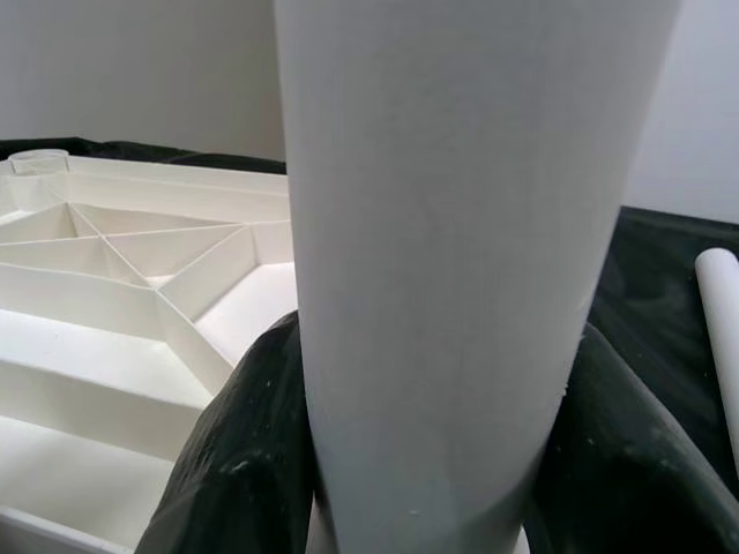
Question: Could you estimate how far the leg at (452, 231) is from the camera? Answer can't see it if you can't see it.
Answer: About 2 inches.

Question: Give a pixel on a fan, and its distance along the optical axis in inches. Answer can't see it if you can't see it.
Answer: can't see it

